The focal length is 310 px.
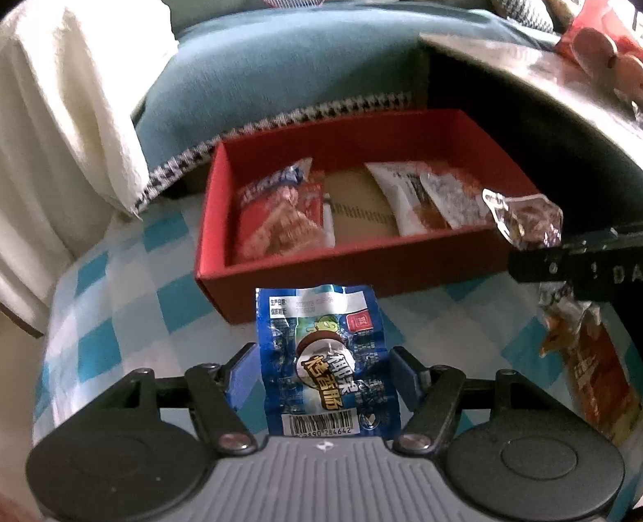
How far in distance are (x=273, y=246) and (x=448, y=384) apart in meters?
0.180

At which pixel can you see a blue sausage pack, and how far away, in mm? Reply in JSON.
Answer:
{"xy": [322, 356], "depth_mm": 135}

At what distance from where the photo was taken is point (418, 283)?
24.7 cm

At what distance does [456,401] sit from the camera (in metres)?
0.073

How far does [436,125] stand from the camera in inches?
13.00

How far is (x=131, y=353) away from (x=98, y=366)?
0.044m

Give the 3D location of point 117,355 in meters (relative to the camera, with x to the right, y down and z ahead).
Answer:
(-0.191, 0.086, 0.227)

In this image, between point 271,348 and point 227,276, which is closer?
point 271,348

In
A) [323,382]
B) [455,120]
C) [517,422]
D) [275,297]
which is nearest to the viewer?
[517,422]

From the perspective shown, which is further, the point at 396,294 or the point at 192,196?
the point at 192,196

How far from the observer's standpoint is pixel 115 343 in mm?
234

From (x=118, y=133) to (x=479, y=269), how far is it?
14.04 inches

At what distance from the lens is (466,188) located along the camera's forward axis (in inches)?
11.16

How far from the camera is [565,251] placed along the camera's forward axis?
0.107 metres

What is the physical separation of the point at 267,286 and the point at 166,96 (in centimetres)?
23.6

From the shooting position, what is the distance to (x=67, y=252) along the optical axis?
0.308 m

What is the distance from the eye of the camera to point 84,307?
25.9 centimetres

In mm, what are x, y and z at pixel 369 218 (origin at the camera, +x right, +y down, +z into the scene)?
(50, -44, 308)
